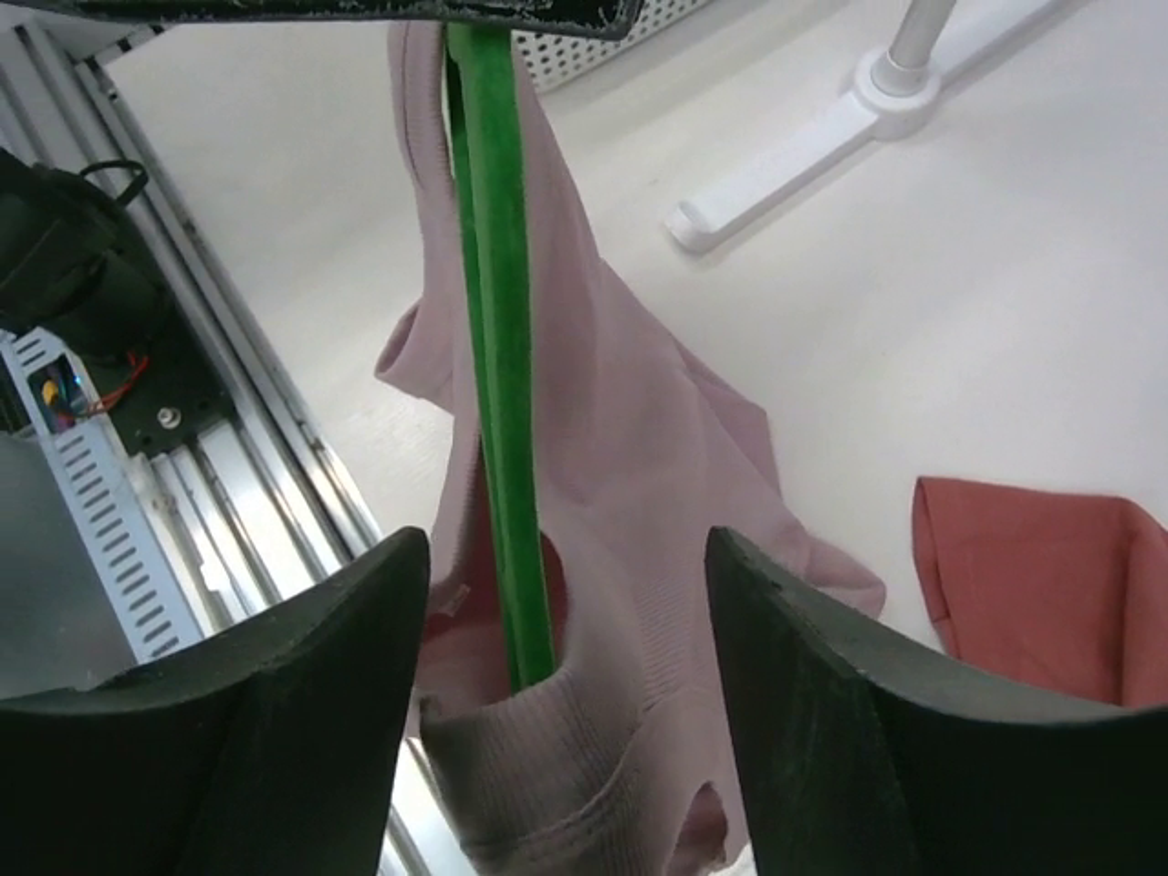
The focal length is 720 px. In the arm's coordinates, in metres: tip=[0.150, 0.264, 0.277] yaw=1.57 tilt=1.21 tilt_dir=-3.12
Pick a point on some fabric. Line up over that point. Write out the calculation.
Fabric: at (1044, 584)
Where the gripper would land: (601, 639)
Gap right in the picture ≈ 0.241 m
Gap up in the picture ≈ 0.025 m
Picture right, in the arm's axes = (cos(yaw), sin(yaw)) = (cos(1.57), sin(1.57)) = (0.001, 1.000)
Picture up, in the arm's axes = (-sin(yaw), cos(yaw)) = (-1.000, 0.001)
Move = gap right × picture right + gap up × picture up = 0.241 × (0.001, 1.000) + 0.025 × (-1.000, 0.001) = (-0.025, 0.241) m
Target = tip + move = (0.150, 0.264) + (-0.025, 0.241) = (0.125, 0.505) m
Length of the move = √((-0.025)² + 0.241²) = 0.242 m
Lined up already (within 0.02 m)? 0.242 ≥ 0.02, so no
